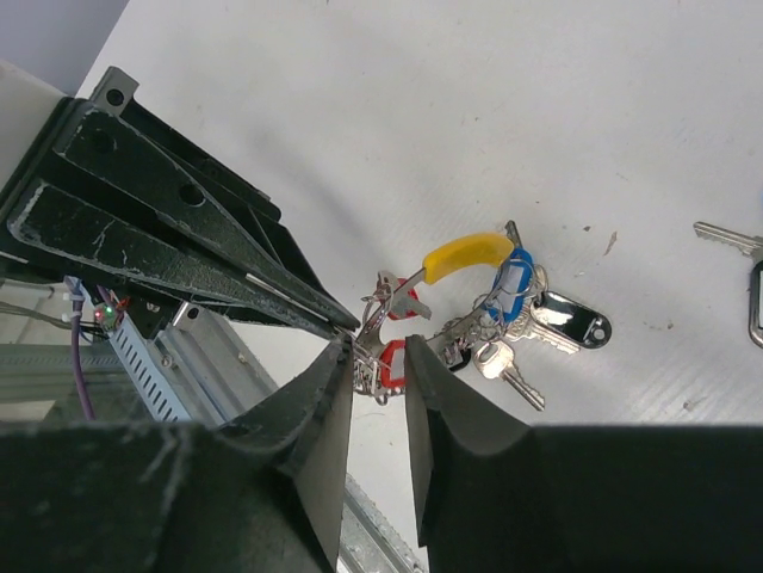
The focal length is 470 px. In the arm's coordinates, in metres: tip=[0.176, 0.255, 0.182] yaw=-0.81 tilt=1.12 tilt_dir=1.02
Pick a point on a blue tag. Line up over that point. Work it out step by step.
Blue tag: at (515, 273)
Spot straight below the gripper: (502, 358)
Error right in the image ≈ 0.017 m
Error up in the image ≈ 0.048 m
Image right, in the arm's axes = (cos(yaw), sin(yaw)) = (cos(-0.81), sin(-0.81)) = (0.689, -0.724)
Image up, in the arm's axes = (-sin(yaw), cos(yaw)) = (0.724, 0.689)
Move = error right · image right + error up · image up = 0.017 · (0.689, -0.724) + 0.048 · (0.724, 0.689) = (0.046, 0.021) m
Target = tip + move = (0.176, 0.255) + (0.046, 0.021) = (0.222, 0.276) m
Distance to move = √(0.046² + 0.021²) = 0.051 m
Lined up already (within 0.02 m)? 0.051 ≥ 0.02, so no
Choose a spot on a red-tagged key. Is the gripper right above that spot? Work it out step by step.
Red-tagged key: at (394, 355)
Spot straight below the gripper: (502, 358)
Error right in the image ≈ -0.020 m
Error up in the image ≈ -0.002 m
Image right, in the arm's axes = (cos(yaw), sin(yaw)) = (cos(-0.81), sin(-0.81)) = (0.689, -0.724)
Image up, in the arm's axes = (-sin(yaw), cos(yaw)) = (0.724, 0.689)
Move = error right · image right + error up · image up = -0.020 · (0.689, -0.724) + (-0.002) · (0.724, 0.689) = (-0.015, 0.013) m
Target = tip + move = (0.176, 0.255) + (-0.015, 0.013) = (0.161, 0.268) m
Distance to move = √((-0.015)² + 0.013²) = 0.01985 m
Lined up (within 0.02 m)? 0.01985 < 0.02, so yes
